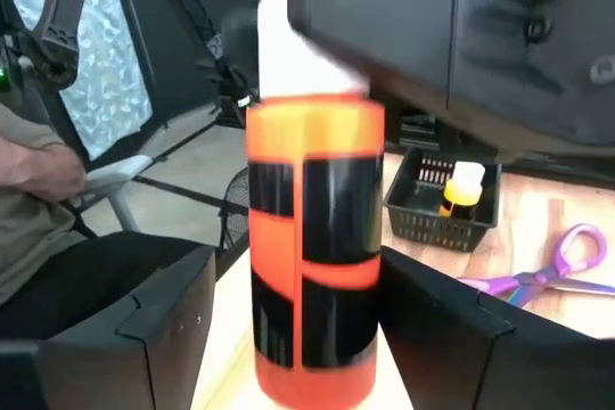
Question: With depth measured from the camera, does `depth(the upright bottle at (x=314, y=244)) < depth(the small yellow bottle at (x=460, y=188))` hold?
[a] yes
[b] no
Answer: a

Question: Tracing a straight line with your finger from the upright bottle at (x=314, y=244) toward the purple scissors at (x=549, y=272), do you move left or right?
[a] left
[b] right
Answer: b

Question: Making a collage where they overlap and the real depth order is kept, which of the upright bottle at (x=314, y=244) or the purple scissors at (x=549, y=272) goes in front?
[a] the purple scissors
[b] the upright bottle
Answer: b

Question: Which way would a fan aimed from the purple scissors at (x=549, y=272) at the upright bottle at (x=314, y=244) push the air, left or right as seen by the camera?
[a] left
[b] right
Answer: a

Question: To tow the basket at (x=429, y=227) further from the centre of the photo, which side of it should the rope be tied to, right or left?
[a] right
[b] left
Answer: a

